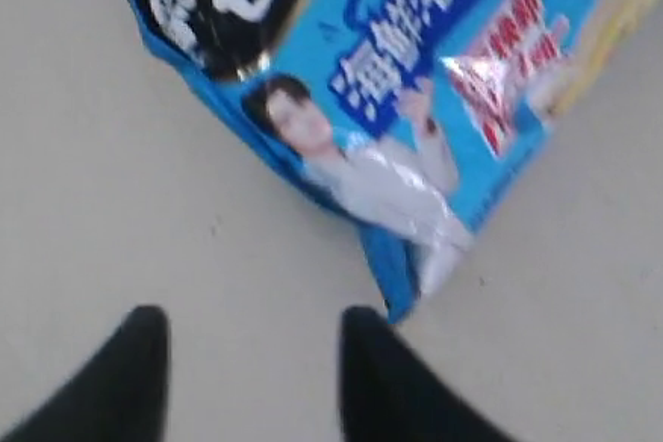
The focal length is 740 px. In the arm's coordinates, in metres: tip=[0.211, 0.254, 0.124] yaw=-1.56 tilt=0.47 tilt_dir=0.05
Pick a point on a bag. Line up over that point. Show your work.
Bag: at (389, 5)
Spot straight below the gripper: (262, 298)
Error right in the picture ≈ 0.033 m
Error up in the picture ≈ 0.081 m
Picture right, in the arm's axes = (cos(yaw), sin(yaw)) = (cos(-1.56), sin(-1.56)) = (0.011, -1.000)
Picture up, in the arm's axes = (-sin(yaw), cos(yaw)) = (1.000, 0.011)
Move = error right × picture right + error up × picture up = 0.033 × (0.011, -1.000) + 0.081 × (1.000, 0.011) = (0.081, -0.032) m
Target = tip + move = (0.211, 0.254) + (0.081, -0.032) = (0.292, 0.222) m
Length of the move = √(0.081² + (-0.032)²) = 0.087 m
Lined up to begin with (within 0.02 m)? 0.087 ≥ 0.02, so no
